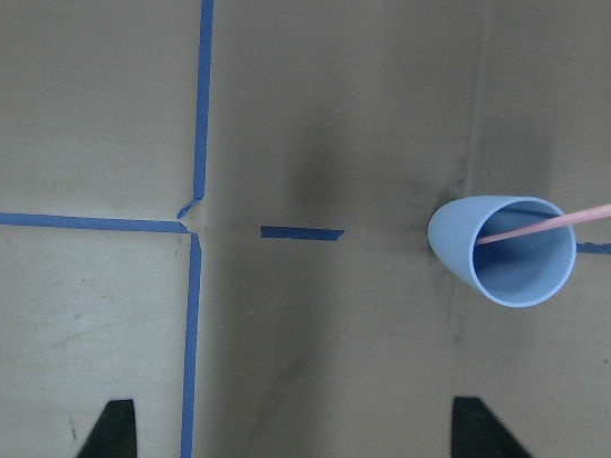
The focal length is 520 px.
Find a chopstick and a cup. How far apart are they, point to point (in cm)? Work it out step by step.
Chopstick: at (556, 220), depth ≈ 35.0 cm
Cup: at (503, 250), depth ≈ 44.1 cm
Gap in the image plane ≈ 2.8 cm
Depth gap = 44.1 - 35.0 = 9.1 cm
Straight-line distance = sqrt(gap in the image plane^2 + depth gap^2) = sqrt(2.8^2 + 9.1^2) = 9.5 cm
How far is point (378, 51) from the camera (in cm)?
44.2
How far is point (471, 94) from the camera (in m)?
0.45
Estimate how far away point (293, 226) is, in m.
0.46
